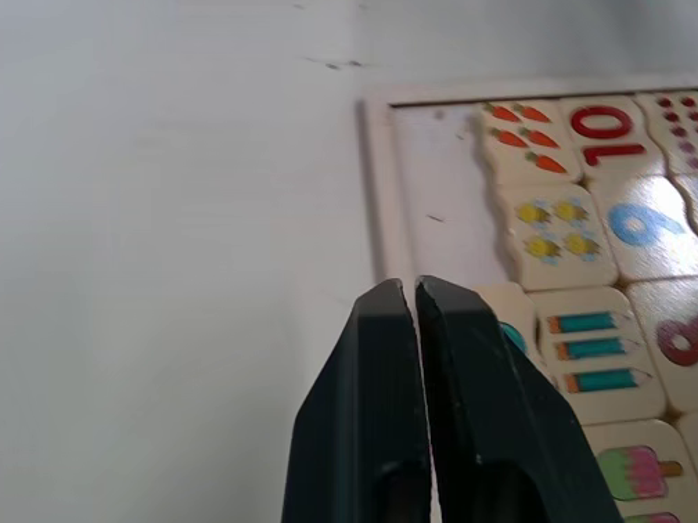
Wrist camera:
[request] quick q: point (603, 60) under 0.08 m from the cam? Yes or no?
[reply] no
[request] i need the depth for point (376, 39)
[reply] Depth: 0.208 m.
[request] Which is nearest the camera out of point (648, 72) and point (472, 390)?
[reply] Looks like point (472, 390).
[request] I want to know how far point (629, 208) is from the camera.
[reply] 0.160 m or so.
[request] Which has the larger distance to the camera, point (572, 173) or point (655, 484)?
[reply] Point (572, 173) is more distant.
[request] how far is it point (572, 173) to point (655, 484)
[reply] 0.090 m or so.
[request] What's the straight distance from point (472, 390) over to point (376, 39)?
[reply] About 0.174 m, straight-line.
